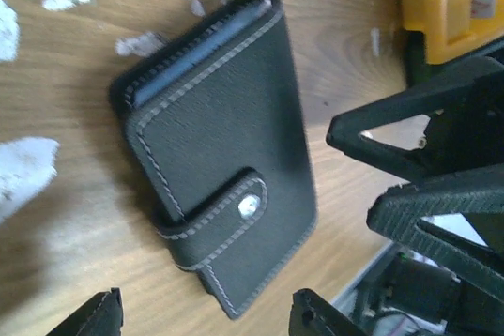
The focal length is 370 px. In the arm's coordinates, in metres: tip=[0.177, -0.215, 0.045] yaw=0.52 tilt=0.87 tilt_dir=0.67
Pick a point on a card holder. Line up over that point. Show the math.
Card holder: at (208, 111)
Spot straight below the gripper: (115, 264)
Error right in the image ≈ 0.023 m
Error up in the image ≈ 0.048 m
Image right, in the arm's axes = (cos(yaw), sin(yaw)) = (cos(0.52), sin(0.52)) = (0.868, 0.497)
Image up, in the arm's axes = (-sin(yaw), cos(yaw)) = (-0.497, 0.868)
Move = error right × image right + error up × image up = 0.023 × (0.868, 0.497) + 0.048 × (-0.497, 0.868) = (-0.004, 0.053) m
Goal = tip + move = (0.177, -0.215) + (-0.004, 0.053) = (0.173, -0.162) m
Length of the move = √((-0.004)² + 0.053²) = 0.053 m
Lined up already (within 0.02 m)? 0.053 ≥ 0.02, so no
